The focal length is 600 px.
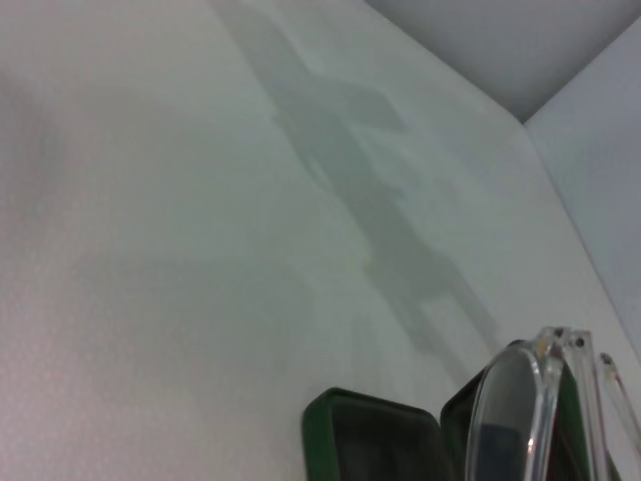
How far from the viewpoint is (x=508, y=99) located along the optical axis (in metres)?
0.739

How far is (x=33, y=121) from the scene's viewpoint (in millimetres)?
252

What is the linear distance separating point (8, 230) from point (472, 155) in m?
0.439

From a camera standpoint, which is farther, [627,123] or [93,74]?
[627,123]

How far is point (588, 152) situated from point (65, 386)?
0.599 meters

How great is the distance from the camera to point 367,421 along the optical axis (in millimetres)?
241

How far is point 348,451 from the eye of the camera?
22.6cm

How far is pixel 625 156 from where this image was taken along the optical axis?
2.005ft

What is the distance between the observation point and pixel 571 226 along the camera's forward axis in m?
0.626

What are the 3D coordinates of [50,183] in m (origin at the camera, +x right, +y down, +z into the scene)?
(-0.107, -0.023, 0.238)

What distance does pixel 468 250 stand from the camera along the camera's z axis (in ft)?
1.452

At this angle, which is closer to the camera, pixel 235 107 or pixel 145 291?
pixel 145 291

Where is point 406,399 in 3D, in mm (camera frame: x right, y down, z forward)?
(38, 76, 297)

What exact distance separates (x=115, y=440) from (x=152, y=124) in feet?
0.533

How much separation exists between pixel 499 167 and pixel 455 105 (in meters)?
0.084

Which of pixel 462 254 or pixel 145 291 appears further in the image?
pixel 462 254

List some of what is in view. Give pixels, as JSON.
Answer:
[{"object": "clear glasses", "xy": [531, 411]}, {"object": "green glasses case", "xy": [371, 445]}]

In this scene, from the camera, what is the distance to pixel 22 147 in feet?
0.786
